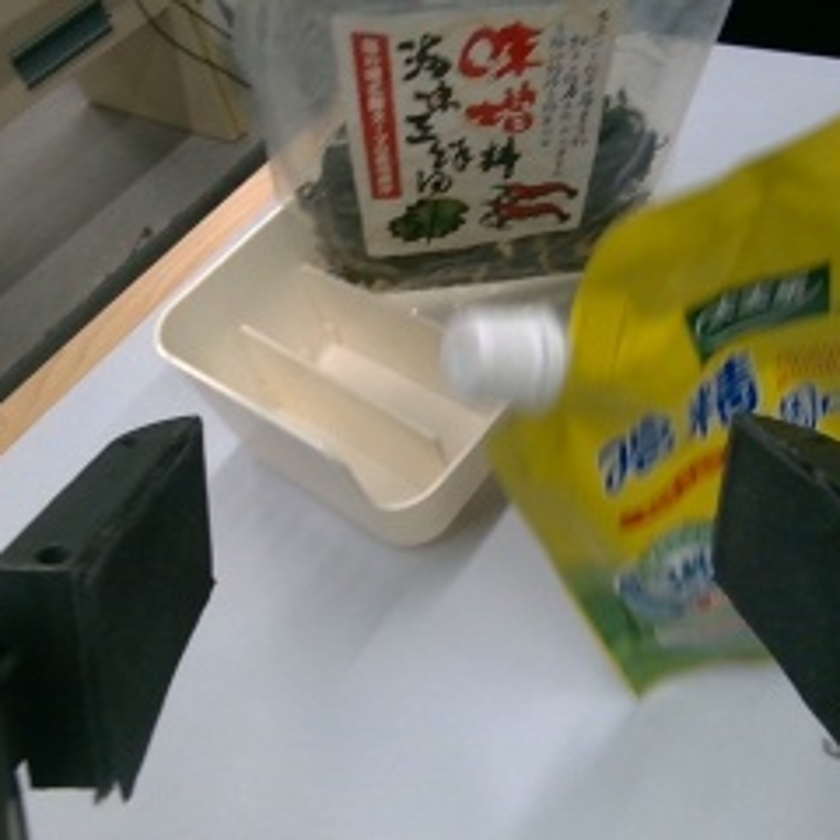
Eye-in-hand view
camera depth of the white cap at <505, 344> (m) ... 0.159
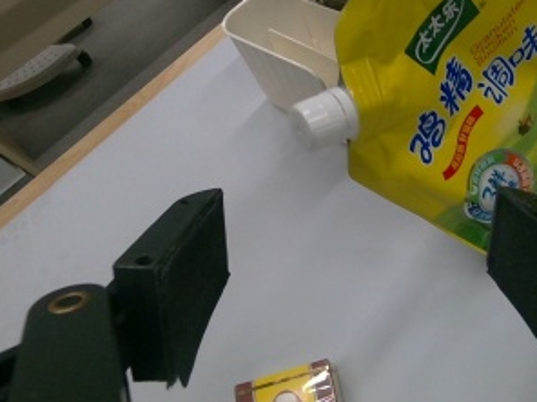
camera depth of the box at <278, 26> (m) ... 0.363
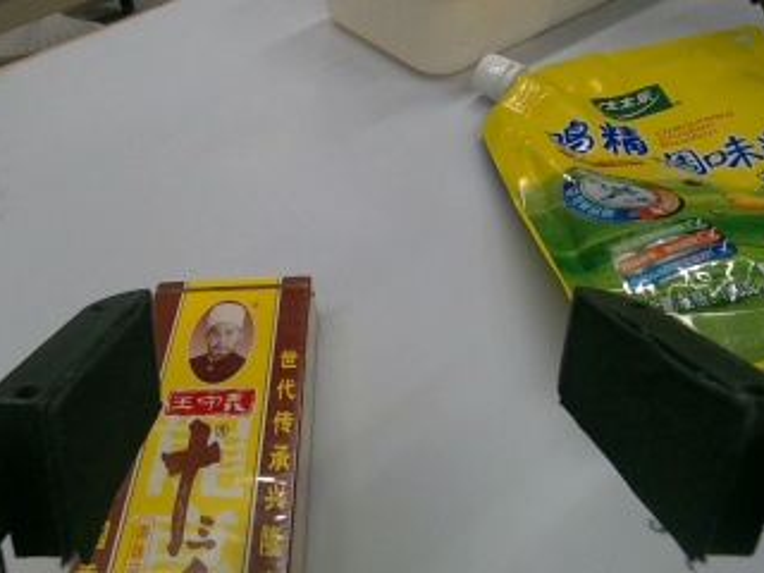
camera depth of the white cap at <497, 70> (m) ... 0.263
